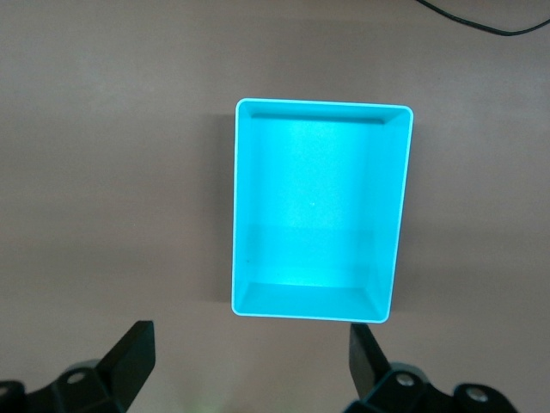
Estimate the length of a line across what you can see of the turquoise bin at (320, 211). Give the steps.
Real size ≈ 23.8 cm
Edges: (233, 207), (401, 214)
Size in pixels = √((401 − 233)² + (214 − 207)²) = 168 px
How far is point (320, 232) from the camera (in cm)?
57.1
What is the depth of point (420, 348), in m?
0.600
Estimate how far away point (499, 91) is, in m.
0.523
